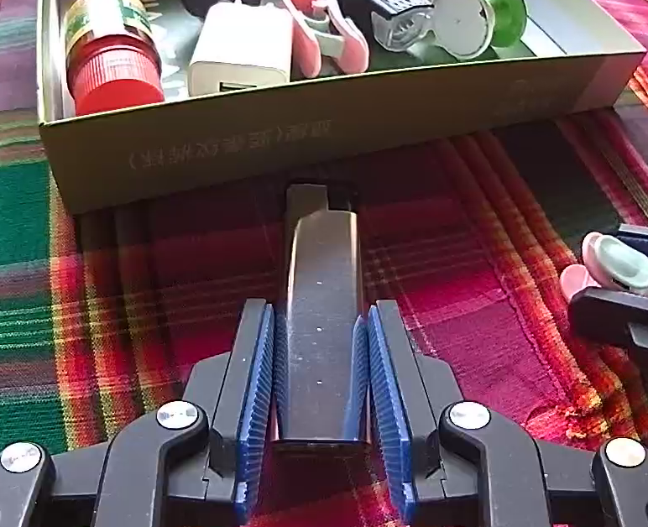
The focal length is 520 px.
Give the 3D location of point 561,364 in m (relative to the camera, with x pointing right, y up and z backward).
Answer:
(0.069, -0.031, -0.138)

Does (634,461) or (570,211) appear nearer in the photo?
(634,461)

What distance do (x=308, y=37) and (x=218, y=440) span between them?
0.459ft

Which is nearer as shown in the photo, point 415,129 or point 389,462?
point 389,462

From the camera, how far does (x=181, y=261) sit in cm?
13.7

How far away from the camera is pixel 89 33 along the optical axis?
0.132 meters

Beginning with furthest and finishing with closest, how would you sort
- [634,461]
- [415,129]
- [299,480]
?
[415,129] > [299,480] > [634,461]

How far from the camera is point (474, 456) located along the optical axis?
0.075m

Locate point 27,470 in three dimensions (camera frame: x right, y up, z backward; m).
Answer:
(-0.044, -0.033, -0.065)

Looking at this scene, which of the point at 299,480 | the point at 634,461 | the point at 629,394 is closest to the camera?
the point at 634,461

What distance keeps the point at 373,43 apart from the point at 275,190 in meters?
0.089

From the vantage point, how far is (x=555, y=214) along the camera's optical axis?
169 millimetres

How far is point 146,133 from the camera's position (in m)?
0.120

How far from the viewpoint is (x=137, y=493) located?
0.213ft

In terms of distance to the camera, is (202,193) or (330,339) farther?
(202,193)

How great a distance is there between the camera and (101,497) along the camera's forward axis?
6.3cm

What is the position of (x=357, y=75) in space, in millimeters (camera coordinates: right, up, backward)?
(9, 50, -132)

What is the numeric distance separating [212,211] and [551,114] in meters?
0.143

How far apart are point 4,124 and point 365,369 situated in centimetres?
14.2

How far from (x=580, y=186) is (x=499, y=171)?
3.6cm

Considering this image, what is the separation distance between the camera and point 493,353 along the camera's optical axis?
138 millimetres

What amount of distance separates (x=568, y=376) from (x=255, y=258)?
9.6 cm

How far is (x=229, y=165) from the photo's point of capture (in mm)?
143
